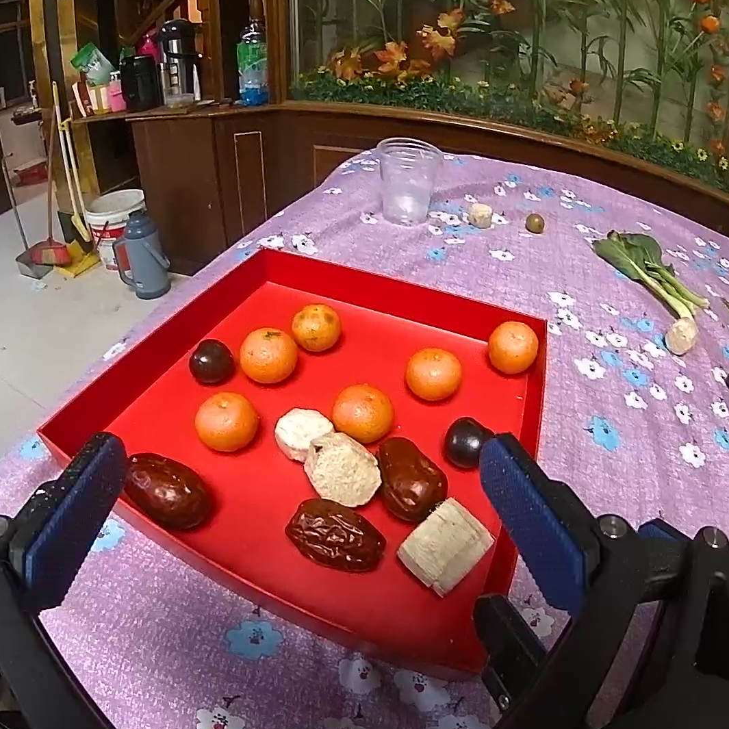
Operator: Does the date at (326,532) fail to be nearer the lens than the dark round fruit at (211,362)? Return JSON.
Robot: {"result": "no"}
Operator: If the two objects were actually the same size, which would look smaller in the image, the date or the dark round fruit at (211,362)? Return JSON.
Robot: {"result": "the dark round fruit"}
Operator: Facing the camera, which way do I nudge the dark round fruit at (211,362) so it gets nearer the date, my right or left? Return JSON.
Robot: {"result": "left"}
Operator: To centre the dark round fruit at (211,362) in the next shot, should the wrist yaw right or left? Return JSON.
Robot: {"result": "left"}
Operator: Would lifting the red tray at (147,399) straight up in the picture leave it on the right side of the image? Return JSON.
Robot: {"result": "no"}
